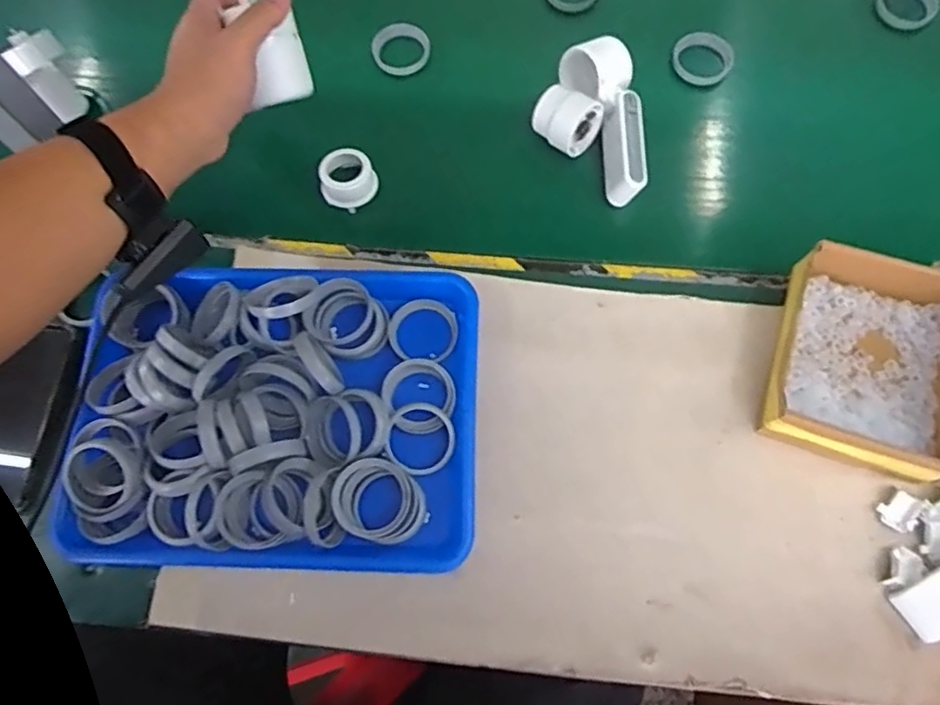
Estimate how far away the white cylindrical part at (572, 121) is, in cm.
61.4
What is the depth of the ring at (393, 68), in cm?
66.9
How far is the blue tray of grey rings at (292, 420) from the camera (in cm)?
52.4
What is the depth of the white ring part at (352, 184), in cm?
61.4
